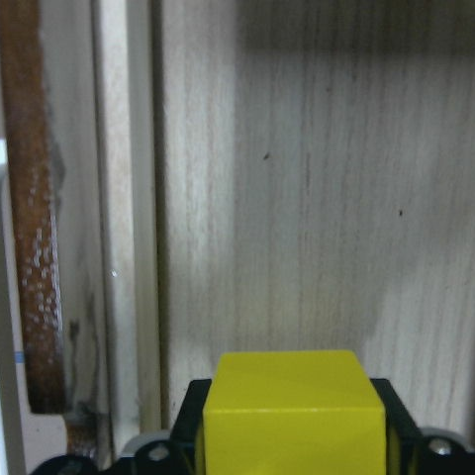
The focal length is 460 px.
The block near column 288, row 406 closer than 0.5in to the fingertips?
no
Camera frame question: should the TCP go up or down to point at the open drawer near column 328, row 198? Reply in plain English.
To line up on the open drawer near column 328, row 198, the camera view shows the gripper should go up.
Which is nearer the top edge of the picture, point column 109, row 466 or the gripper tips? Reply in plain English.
The gripper tips are closer to the top edge than point column 109, row 466.
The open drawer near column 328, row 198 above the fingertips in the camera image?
Yes.
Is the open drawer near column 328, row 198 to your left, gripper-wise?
no
